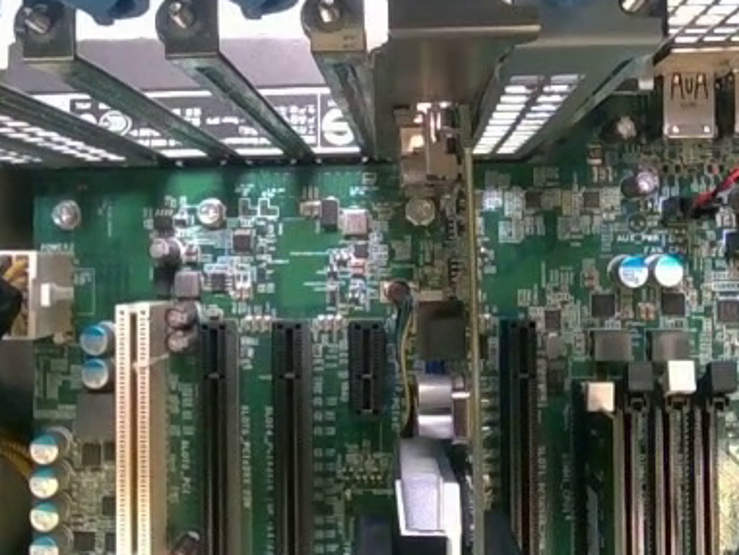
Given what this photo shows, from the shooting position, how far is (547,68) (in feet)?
0.37

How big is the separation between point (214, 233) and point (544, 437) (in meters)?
0.11

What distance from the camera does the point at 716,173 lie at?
0.21 m

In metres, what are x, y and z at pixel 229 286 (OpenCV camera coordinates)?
(-0.039, 0.002, 0.216)

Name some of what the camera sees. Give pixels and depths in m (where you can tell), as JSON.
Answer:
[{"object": "gpu", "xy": [435, 396]}, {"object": "green motherboard", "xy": [625, 348], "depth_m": 0.206}]

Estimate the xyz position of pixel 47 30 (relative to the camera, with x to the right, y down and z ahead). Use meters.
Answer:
(-0.046, -0.035, 0.106)

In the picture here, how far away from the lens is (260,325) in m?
0.21

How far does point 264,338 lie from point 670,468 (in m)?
0.12

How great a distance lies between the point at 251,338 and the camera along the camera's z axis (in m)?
0.22

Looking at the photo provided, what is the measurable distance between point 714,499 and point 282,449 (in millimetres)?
117

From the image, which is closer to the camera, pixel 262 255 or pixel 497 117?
pixel 497 117

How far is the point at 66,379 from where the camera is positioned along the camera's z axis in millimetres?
218

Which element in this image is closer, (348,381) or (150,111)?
(150,111)

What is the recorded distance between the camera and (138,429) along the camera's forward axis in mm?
206

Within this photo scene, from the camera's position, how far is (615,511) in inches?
7.85

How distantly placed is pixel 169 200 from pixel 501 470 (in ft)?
0.39

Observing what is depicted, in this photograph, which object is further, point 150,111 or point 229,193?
point 229,193

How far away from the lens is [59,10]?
10.5 cm
